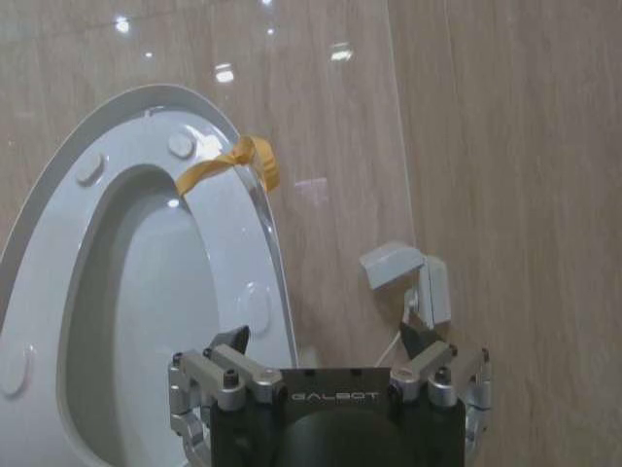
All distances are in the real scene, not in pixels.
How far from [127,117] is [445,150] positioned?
52.9 cm

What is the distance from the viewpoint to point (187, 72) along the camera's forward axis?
709 mm

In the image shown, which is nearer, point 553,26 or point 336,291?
point 553,26

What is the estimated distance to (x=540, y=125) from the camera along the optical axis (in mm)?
339

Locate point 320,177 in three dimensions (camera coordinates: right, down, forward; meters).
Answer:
(0.015, -0.103, 0.716)

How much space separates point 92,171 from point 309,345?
47.8 cm

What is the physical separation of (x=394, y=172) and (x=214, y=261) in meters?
0.456

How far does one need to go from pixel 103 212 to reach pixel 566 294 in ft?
1.883

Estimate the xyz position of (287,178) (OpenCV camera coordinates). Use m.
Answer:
(-0.060, -0.101, 0.717)

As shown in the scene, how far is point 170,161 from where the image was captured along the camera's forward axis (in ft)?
1.426

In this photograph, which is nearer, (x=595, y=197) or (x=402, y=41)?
(x=595, y=197)

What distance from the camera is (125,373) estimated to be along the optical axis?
44.3 cm

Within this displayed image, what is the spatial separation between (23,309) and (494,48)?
654 mm

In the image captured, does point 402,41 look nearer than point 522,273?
No

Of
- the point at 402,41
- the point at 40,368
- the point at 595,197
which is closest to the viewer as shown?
the point at 595,197

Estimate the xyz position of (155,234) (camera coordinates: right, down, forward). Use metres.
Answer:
(-0.234, -0.004, 0.463)

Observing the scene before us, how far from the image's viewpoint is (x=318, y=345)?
0.712 m

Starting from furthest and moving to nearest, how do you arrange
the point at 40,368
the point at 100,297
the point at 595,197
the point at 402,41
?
the point at 402,41 → the point at 100,297 → the point at 40,368 → the point at 595,197

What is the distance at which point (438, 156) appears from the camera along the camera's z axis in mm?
581

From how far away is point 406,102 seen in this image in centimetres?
68.7

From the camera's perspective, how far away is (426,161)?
63.2 centimetres

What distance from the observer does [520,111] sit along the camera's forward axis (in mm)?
366

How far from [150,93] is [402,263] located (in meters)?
0.474
